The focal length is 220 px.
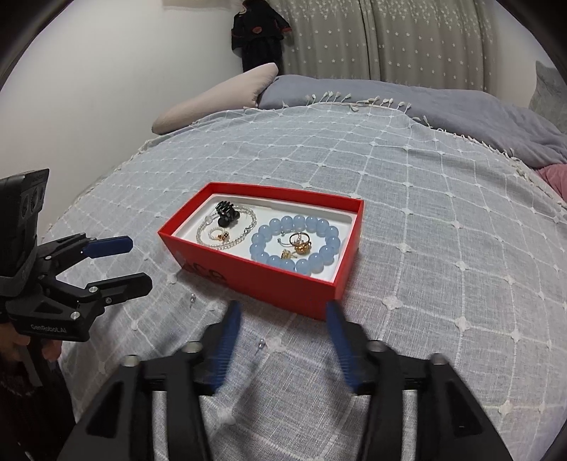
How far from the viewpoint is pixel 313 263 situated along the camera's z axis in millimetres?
157

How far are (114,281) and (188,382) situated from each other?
4.34 inches

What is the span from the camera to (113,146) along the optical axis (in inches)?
38.19

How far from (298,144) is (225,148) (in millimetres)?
186

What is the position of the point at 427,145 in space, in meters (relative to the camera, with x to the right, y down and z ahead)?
(0.332, -0.241, 0.383)

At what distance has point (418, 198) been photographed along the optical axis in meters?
0.256

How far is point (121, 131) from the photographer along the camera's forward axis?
38.63 inches

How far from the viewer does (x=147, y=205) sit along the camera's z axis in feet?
1.178

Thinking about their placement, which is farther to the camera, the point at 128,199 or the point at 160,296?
the point at 128,199

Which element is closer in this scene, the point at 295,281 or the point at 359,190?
the point at 295,281

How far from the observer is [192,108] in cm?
76.8

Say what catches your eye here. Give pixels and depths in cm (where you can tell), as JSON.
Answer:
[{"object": "pearl necklace", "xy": [202, 231]}, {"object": "blue bead bracelet", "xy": [264, 232]}, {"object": "dark hanging garment", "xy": [257, 35]}, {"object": "red box", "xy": [266, 280], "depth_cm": 15.5}]

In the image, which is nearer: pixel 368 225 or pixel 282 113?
pixel 368 225

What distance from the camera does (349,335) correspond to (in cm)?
8.4

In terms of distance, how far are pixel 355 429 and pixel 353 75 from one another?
2.441 m

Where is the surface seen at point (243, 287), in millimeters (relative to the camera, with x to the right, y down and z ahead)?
(-35, 32, 184)

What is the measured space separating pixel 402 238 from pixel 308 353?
15.4cm

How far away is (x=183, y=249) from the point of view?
0.616 ft
